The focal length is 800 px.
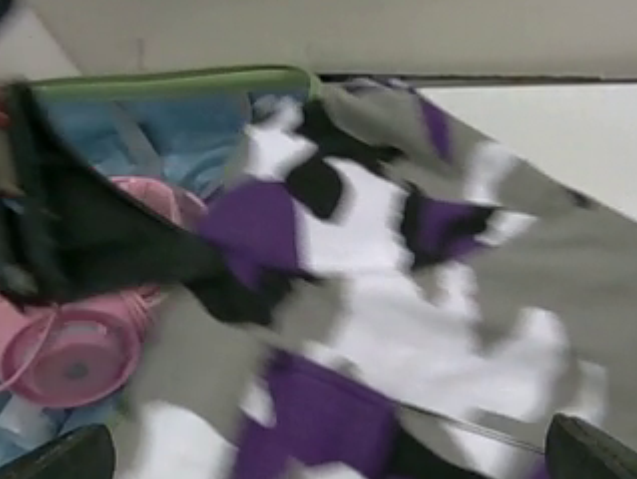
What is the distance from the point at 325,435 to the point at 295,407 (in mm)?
19

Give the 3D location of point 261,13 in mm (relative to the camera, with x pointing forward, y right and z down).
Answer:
(816, -55, -221)

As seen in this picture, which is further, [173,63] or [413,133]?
[173,63]

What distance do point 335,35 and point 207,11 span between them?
0.486 feet

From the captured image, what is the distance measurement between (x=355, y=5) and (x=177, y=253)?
442mm

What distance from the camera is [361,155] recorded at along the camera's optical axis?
0.43m

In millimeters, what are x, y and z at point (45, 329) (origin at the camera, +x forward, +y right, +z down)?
(517, -176, 59)

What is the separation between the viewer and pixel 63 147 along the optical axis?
1.200 ft

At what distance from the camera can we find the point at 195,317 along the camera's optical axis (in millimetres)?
389

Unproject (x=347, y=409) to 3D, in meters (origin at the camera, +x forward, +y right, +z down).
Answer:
(0.370, 0.014, 0.081)

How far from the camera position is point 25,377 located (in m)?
0.53

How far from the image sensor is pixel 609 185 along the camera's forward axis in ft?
1.88

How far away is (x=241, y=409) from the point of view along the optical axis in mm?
361

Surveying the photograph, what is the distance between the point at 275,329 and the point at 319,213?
0.218 ft

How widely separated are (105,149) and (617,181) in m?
0.47

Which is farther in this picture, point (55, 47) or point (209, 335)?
point (55, 47)

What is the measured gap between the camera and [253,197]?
0.41 metres

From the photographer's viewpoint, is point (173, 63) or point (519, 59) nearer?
point (519, 59)

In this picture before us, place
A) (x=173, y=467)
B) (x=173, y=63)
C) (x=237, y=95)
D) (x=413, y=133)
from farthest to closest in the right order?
(x=173, y=63) → (x=237, y=95) → (x=413, y=133) → (x=173, y=467)

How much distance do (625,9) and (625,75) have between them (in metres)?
0.06

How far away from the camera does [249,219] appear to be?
401 millimetres

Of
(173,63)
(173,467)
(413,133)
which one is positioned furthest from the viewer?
(173,63)

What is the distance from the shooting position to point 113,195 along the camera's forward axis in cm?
37.6
